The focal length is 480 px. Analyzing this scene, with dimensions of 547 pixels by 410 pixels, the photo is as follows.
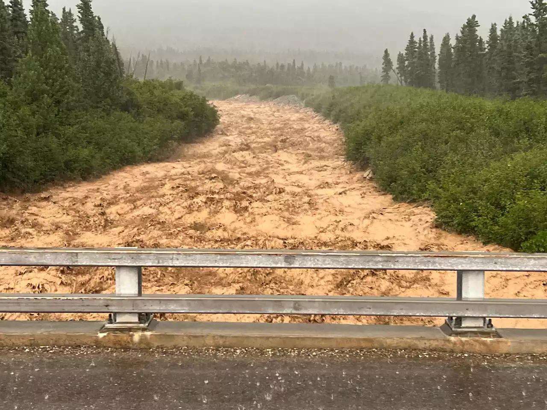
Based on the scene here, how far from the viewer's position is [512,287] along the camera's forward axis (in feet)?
29.3

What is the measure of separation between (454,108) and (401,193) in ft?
21.9

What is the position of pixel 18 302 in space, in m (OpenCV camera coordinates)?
(-2.17, 0.83, 4.08)

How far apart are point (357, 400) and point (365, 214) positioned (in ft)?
36.8

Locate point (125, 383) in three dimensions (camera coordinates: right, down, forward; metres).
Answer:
(-1.08, 1.30, 3.49)

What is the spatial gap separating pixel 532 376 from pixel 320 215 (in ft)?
36.0

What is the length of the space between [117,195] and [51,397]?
47.2ft

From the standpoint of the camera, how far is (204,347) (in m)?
4.05

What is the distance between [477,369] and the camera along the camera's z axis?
3680 millimetres

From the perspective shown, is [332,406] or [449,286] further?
[449,286]

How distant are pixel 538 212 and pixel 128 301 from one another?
8.68 meters

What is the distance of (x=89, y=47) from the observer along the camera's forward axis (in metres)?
27.9

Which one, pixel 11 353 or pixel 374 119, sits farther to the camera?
pixel 374 119

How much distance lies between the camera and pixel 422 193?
14.3 metres

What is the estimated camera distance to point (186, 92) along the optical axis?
36.0 metres

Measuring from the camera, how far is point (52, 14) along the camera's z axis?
103 feet

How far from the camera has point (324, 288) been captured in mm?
9594

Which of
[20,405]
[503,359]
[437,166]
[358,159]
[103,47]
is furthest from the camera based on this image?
[103,47]

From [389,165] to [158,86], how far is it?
2438 cm

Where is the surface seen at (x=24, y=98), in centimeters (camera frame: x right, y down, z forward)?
(-1035, -441, 1992)

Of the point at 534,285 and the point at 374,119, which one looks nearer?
the point at 534,285

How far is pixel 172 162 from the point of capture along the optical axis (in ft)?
80.4

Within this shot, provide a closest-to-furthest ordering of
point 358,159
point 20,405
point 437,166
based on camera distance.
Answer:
point 20,405, point 437,166, point 358,159
